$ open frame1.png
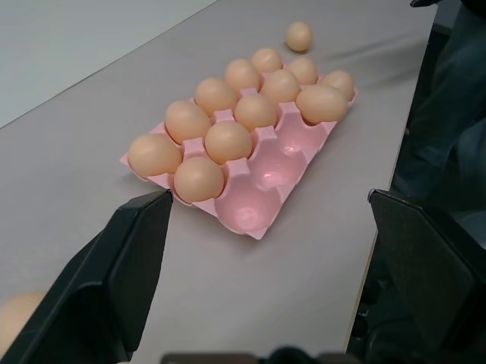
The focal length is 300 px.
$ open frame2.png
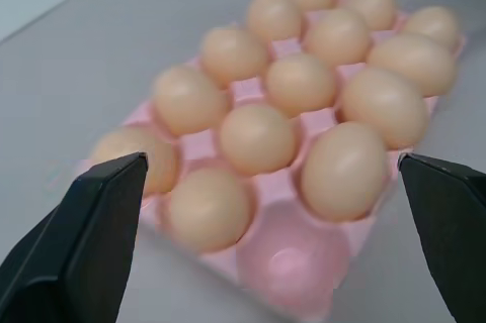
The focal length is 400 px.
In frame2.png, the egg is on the right.
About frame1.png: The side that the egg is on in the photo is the left.
